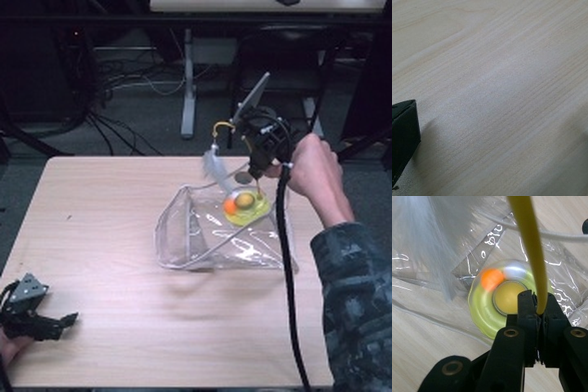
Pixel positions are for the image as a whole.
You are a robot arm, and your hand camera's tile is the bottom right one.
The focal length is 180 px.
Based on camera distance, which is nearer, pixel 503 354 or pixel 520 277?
pixel 503 354

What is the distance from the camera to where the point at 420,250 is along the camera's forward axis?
35.9 cm

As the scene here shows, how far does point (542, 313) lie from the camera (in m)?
0.086

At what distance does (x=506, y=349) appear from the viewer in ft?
0.212

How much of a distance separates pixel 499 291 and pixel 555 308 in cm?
8.2

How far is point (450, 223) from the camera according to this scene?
0.357 metres

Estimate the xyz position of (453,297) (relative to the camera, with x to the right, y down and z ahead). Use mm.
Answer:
(-69, 7, 354)

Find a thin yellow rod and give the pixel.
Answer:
(531, 241)

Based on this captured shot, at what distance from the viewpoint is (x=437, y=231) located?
0.357 meters

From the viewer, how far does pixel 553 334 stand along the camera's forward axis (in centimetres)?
7.7

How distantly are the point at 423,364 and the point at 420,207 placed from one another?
293 millimetres

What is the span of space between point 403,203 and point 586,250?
36.5cm

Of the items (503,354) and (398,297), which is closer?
(503,354)

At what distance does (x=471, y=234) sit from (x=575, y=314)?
25.8cm

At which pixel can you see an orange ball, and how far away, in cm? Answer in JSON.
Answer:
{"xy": [492, 277], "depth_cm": 16.6}

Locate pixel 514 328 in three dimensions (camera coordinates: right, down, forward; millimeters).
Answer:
(11, 15, 78)

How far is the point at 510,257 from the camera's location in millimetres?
353

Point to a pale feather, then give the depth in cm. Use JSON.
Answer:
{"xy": [423, 233], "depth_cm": 35.8}

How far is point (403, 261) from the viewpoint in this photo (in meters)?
0.361

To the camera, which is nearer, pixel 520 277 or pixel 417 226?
pixel 520 277
